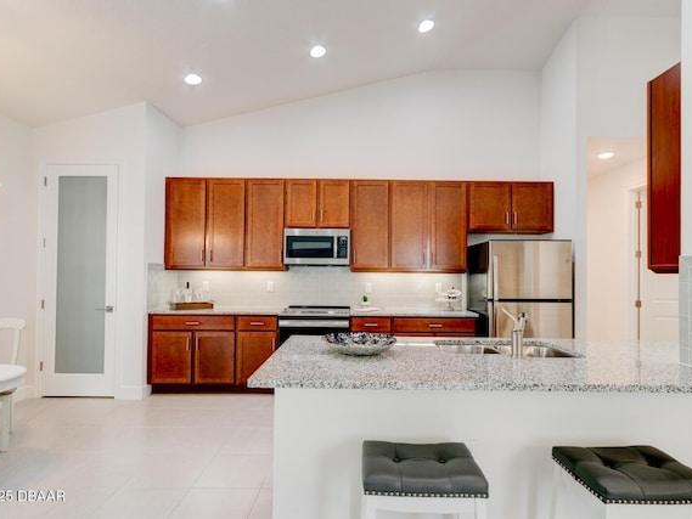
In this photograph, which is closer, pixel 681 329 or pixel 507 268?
pixel 681 329

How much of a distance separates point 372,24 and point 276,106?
1.67m

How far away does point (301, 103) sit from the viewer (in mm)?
4951

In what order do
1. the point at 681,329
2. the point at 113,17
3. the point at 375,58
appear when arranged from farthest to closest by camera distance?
the point at 375,58 > the point at 113,17 > the point at 681,329

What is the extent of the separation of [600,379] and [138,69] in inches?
163

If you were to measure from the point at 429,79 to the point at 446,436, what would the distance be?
4.37m

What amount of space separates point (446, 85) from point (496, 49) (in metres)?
0.66

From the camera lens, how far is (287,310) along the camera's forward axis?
14.6 feet

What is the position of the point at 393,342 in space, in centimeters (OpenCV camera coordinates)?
(24, 42, 208)

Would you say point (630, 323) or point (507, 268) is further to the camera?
point (630, 323)

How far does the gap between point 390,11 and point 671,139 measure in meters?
2.47

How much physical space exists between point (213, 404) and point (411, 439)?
9.45 feet

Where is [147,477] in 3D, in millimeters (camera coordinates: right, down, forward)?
(-1243, 1368, 2636)

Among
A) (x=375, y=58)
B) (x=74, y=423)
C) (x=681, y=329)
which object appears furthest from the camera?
(x=375, y=58)

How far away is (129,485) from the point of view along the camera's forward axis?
254 centimetres

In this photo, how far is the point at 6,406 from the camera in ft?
9.91

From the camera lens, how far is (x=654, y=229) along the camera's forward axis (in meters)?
2.14

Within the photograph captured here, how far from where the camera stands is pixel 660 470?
139cm

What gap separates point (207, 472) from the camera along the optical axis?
8.83 feet

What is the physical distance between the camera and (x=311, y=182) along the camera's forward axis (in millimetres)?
4571

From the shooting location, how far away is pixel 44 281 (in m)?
4.26

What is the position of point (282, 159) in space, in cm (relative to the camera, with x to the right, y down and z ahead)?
(-75, -119, 495)
